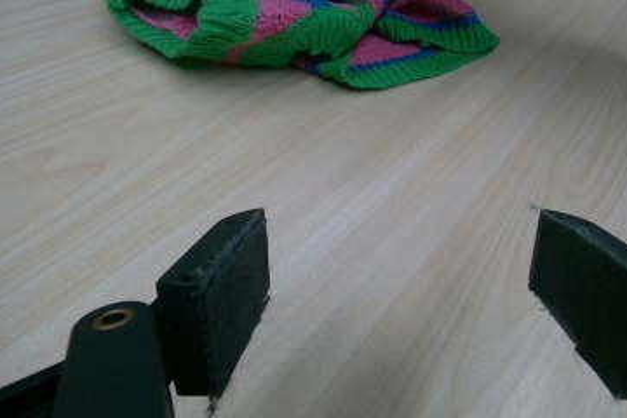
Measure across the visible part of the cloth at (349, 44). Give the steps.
True span: about 21.4 cm
Edge pixels: (147, 44), (497, 44)
Apparent span = 497 - 147 = 350 px
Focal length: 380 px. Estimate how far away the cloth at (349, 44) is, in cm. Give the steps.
Depth = focal length * true span / apparent span = 380 * 21.4 / 350 = 23.2 cm
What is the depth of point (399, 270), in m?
0.15
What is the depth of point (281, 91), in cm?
20.5
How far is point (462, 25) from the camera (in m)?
0.25
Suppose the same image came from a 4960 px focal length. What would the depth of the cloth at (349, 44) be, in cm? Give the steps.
Depth = focal length * true span / apparent span = 4960 * 21.4 / 350 = 303.3 cm
